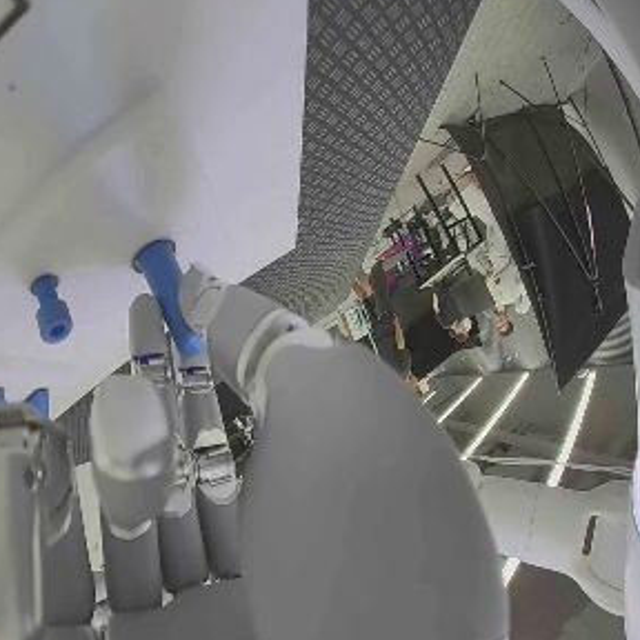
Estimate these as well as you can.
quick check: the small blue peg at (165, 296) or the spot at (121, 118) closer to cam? The spot at (121, 118).
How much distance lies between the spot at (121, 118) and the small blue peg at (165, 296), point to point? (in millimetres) Close to 62 millimetres.
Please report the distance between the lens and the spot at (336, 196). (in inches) 8.6 inches or so.
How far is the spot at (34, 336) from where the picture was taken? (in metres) 0.102 metres or so.
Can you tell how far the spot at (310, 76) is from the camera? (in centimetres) Close to 11.2 centimetres.
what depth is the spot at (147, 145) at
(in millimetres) The camera is 86 millimetres from the spot at (147, 145).
